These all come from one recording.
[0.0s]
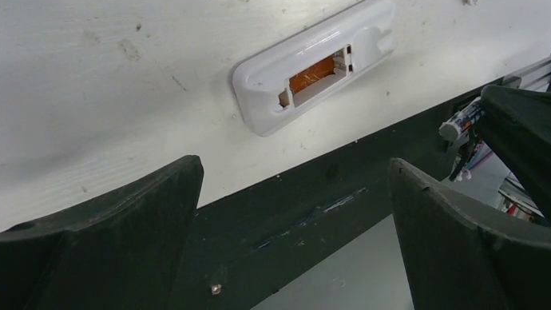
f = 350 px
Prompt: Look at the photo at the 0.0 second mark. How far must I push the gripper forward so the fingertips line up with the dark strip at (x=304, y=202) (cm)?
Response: 5.4 cm.

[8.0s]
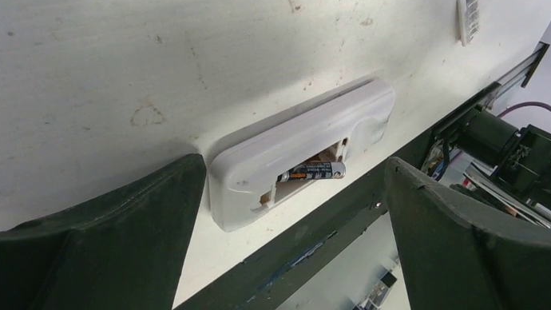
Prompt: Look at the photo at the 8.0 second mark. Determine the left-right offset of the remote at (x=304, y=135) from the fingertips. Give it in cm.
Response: Approximately 0.4 cm right.

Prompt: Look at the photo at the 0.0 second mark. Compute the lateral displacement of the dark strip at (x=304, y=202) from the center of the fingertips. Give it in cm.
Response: 0.4 cm right, approximately.

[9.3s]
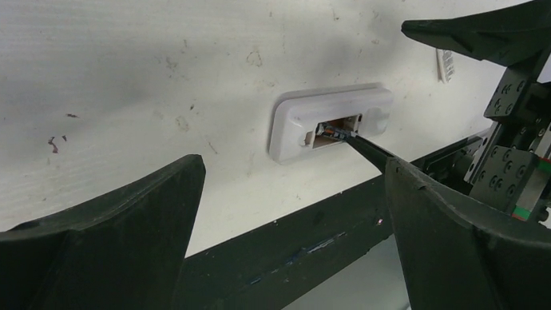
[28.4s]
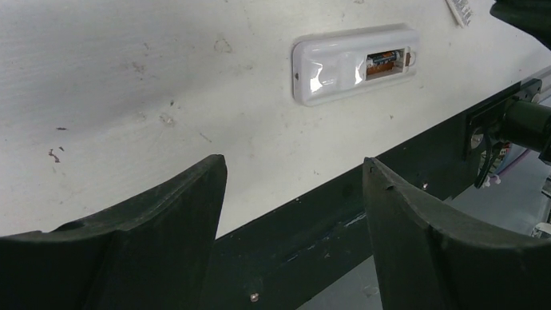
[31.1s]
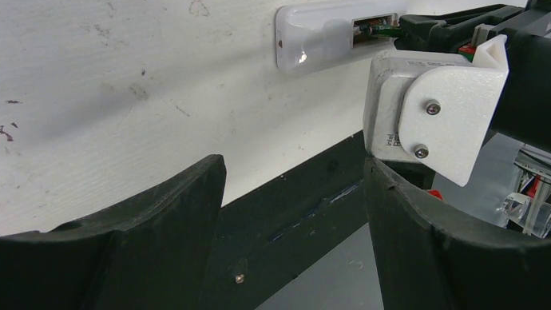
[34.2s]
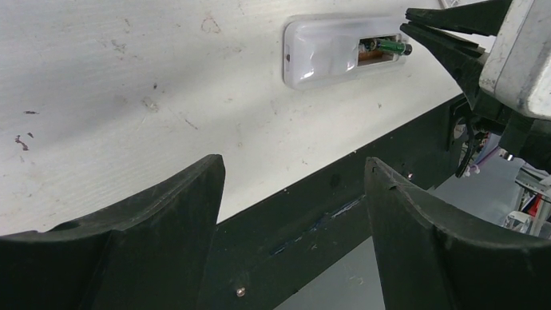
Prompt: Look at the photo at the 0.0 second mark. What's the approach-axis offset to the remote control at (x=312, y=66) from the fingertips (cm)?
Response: About 8.3 cm.

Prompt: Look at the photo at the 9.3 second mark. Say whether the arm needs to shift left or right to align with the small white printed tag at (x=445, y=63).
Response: Right, as far as I can tell.

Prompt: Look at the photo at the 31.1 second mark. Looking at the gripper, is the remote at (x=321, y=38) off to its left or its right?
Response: My answer: right.

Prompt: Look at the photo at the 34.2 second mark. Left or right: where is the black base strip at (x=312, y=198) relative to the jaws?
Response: I'd say right.

